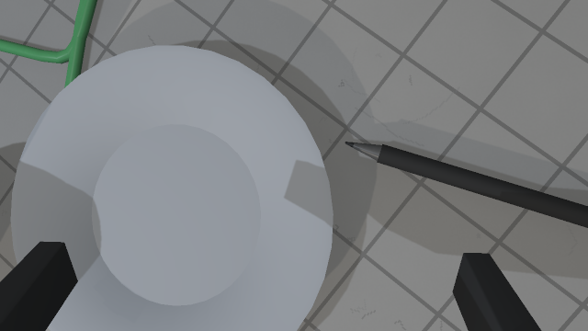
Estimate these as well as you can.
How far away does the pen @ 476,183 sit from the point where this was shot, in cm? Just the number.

15.8

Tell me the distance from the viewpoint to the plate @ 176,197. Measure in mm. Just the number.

183

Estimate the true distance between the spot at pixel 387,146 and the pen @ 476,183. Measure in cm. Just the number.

3.7

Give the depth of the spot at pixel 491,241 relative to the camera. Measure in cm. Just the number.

16.4

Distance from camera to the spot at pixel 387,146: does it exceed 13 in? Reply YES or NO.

NO

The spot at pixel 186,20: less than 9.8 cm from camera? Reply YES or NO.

NO

